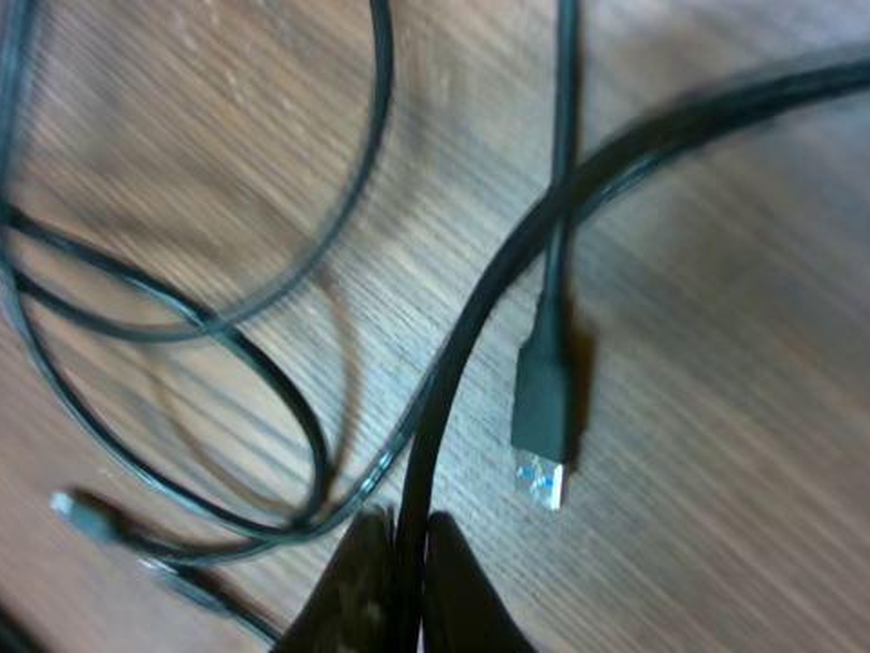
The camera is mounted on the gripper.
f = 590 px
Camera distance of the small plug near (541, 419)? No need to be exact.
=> Its depth is about 5 in.
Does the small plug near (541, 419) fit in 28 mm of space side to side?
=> Yes
